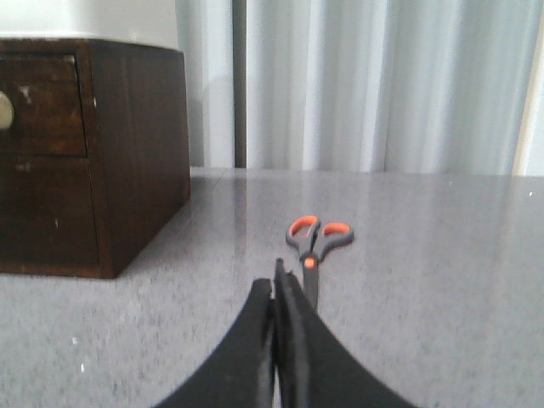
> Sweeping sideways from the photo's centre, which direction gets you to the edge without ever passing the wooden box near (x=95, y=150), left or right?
Right.
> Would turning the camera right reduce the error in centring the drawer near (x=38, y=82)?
No.
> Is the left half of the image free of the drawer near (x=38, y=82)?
No.
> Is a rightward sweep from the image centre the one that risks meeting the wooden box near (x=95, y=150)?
No.
